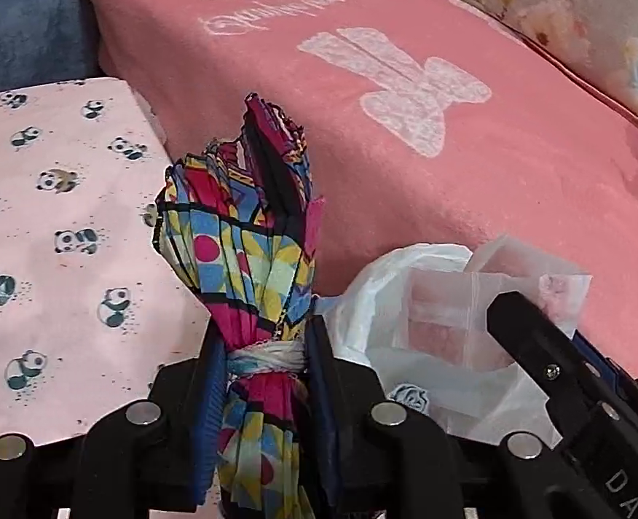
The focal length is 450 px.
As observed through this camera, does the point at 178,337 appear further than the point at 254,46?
No

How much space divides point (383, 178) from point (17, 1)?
0.620 meters

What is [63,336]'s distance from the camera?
267mm

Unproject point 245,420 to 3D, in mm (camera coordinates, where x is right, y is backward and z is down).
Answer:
(-17, -103, 39)

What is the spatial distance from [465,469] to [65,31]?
2.605 feet

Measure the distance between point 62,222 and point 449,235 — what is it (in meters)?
0.354

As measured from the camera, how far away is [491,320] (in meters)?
0.160

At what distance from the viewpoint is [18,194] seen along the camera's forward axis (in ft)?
1.017

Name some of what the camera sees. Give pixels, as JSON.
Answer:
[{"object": "wrapper", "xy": [452, 307]}]

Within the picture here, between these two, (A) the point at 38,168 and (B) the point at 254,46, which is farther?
(B) the point at 254,46

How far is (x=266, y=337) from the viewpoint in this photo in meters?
0.111

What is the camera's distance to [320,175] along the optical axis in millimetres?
482

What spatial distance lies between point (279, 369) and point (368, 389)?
0.99 inches

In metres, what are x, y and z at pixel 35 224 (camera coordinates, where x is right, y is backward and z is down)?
(-0.223, -0.303, -0.024)

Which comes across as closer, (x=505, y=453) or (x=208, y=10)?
(x=505, y=453)

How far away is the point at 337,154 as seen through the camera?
457mm

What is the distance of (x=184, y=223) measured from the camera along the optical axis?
118mm

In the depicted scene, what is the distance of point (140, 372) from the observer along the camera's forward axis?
27.5 cm
